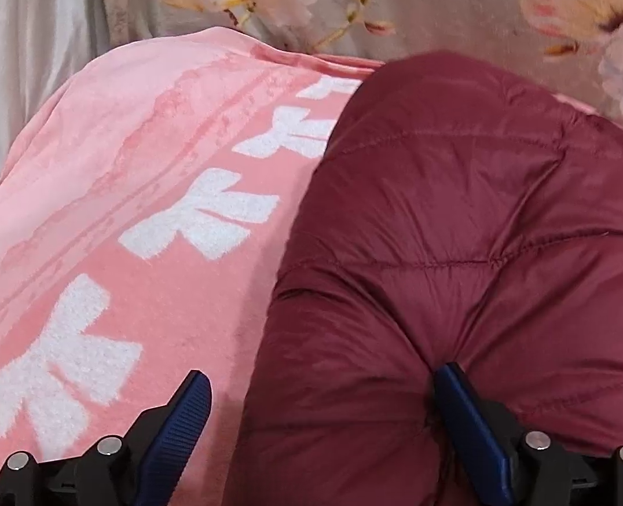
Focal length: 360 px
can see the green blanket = No.
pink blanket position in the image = (90, 258)
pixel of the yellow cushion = Not visible.
